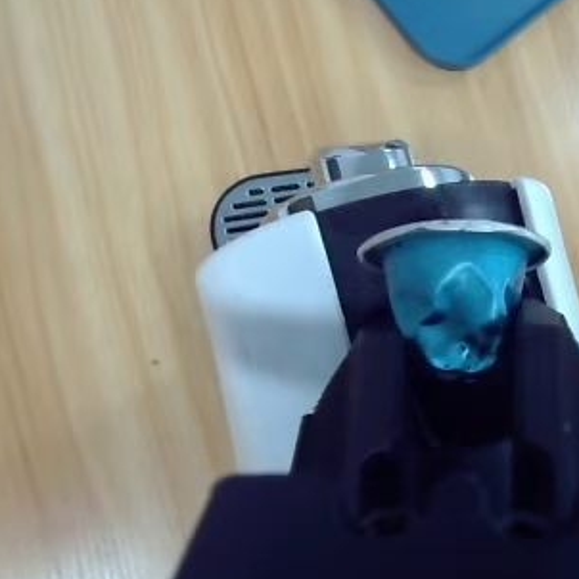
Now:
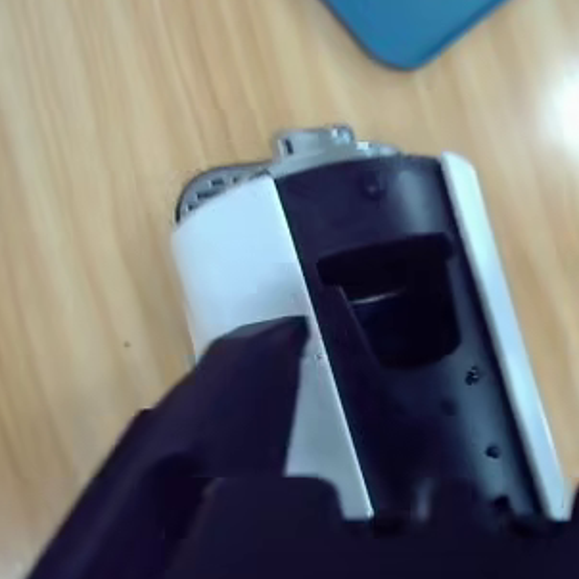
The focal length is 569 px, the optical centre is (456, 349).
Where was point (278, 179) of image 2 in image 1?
[322, 213]
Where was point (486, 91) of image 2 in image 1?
[543, 89]
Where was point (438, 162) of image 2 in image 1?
[512, 188]
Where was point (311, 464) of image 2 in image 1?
hidden
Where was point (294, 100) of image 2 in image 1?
[338, 101]
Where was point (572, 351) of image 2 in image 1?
out of view
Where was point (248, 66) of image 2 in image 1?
[290, 64]
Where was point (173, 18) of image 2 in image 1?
[212, 13]
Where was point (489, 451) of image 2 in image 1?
hidden
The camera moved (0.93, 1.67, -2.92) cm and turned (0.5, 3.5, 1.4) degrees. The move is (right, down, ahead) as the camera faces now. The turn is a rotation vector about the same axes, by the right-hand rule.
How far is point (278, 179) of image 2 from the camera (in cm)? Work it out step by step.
Same point in image 1: (322, 213)
Lens distortion: small
With the camera's turn undone = (322, 213) rotated by (-0.5, -3.5, -1.4) degrees = (282, 220)
Disparity in y = 220 - 179 = 41 px
Pixels from centre = 220 - 349 = -129 px
Depth = (focal length * move down - pixels from centre * move ahead) / disparity = (569 * 1.67 - (-129) * (-2.92)) / 41 = (950.23 - 376.68) / 41 = 573.55 / 41 = 14.0 cm
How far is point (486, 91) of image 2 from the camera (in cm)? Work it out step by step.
Same point in image 1: (543, 89)
Lens distortion: small
With the camera's turn undone = (543, 89) rotated by (-0.5, -3.5, -1.4) degrees = (501, 95)
Disparity in x = 501 - 486 = 15 px
Pixels from centre = 501 - 456 = 45 px
Depth = (focal length * move right - pixels from centre * move ahead) / disparity = (569 * 0.93 - 45 * (-2.92)) / 15 = (529.17 - (-131.4)) / 15 = 660.57 / 15 = 44.0 cm
